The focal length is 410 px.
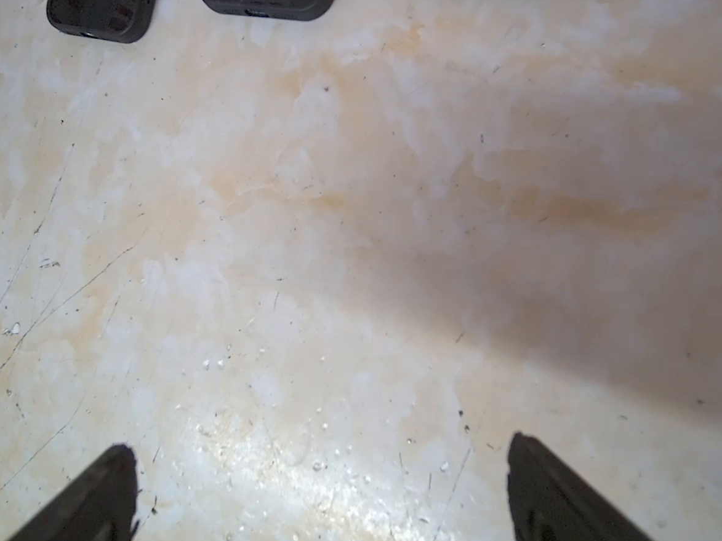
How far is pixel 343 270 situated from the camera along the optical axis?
0.18m

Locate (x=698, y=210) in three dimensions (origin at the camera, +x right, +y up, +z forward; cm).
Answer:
(11.3, 2.0, 15.1)

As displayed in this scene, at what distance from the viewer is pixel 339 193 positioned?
0.598 feet

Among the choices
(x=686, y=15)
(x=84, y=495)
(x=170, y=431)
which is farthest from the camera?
(x=170, y=431)

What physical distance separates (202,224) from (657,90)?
0.19 metres

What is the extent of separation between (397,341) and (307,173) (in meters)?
0.08

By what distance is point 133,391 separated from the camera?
209mm

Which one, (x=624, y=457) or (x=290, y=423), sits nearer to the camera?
(x=624, y=457)

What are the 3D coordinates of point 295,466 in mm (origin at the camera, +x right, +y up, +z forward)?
(-30, -81, 186)

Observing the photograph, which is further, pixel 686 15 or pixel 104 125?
pixel 104 125

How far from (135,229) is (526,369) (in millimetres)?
196

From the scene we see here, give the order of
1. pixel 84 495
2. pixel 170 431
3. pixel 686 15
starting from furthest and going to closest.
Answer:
pixel 170 431
pixel 686 15
pixel 84 495

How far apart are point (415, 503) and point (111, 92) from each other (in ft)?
0.81

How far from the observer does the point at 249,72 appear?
0.19 meters

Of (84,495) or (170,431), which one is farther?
(170,431)

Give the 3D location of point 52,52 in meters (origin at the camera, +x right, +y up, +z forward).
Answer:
(-0.192, 0.126, 0.230)

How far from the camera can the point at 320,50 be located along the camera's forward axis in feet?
0.61

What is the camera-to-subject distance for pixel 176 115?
0.674 feet

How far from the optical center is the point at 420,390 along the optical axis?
0.568 feet

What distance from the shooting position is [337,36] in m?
0.18

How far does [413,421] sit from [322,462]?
0.144ft

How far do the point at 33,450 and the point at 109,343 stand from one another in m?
0.08

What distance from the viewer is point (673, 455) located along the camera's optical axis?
0.501ft
